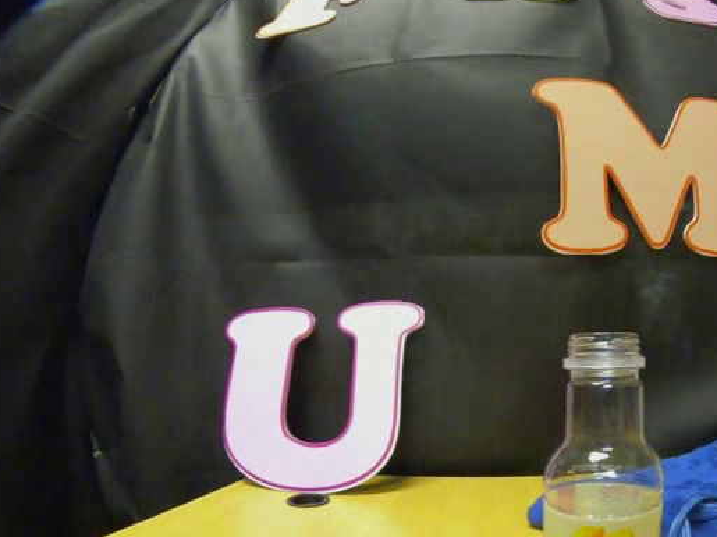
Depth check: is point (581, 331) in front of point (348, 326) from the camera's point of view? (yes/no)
Yes
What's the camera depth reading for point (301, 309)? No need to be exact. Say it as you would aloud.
Seventy-nine centimetres
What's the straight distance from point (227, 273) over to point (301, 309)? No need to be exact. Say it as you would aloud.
Eighteen centimetres
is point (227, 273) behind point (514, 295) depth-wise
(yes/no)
Yes
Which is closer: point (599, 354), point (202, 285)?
Point (599, 354)
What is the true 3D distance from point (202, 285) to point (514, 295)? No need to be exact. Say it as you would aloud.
Fifty-seven centimetres
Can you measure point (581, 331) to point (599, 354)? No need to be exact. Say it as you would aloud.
Forty-nine centimetres
